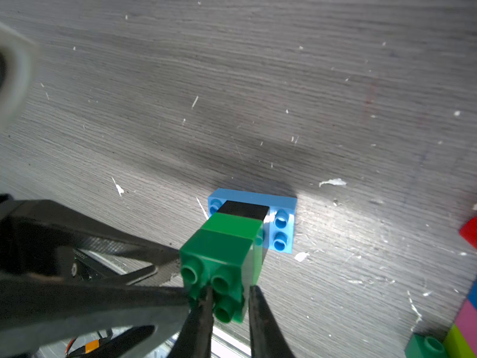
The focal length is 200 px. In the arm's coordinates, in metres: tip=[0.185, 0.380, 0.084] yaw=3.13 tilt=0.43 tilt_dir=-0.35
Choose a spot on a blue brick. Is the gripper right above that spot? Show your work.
Blue brick: pixel (282, 205)
Spot straight below the gripper: (236, 294)
Error right in the image ≈ 0.009 m
Error up in the image ≈ 0.021 m
Image right, in the arm's axes = (cos(yaw), sin(yaw)) = (cos(3.13), sin(3.13)) = (-1.000, 0.012)
Image up, in the arm's axes = (-sin(yaw), cos(yaw)) = (-0.012, -1.000)
Move = error right × image right + error up × image up = 0.009 × (-1.000, 0.012) + 0.021 × (-0.012, -1.000) = (-0.009, -0.021) m
Target = tip + move = (0.185, 0.380) + (-0.009, -0.021) = (0.176, 0.359) m
Distance to move = √((-0.009)² + (-0.021)²) = 0.023 m
Lined up (within 0.02 m)? 0.023 ≥ 0.02, so no
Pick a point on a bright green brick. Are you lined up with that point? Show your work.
Bright green brick: pixel (218, 256)
Spot straight below the gripper: (236, 294)
Error right in the image ≈ -0.008 m
Error up in the image ≈ 0.019 m
Image right, in the arm's axes = (cos(yaw), sin(yaw)) = (cos(3.13), sin(3.13)) = (-1.000, 0.012)
Image up, in the arm's axes = (-sin(yaw), cos(yaw)) = (-0.012, -1.000)
Move = error right × image right + error up × image up = -0.008 × (-1.000, 0.012) + 0.019 × (-0.012, -1.000) = (0.008, -0.019) m
Target = tip + move = (0.185, 0.380) + (0.008, -0.019) = (0.193, 0.361) m
Distance to move = √(0.008² + (-0.019)²) = 0.021 m
Lined up (within 0.02 m)? 0.021 ≥ 0.02, so no
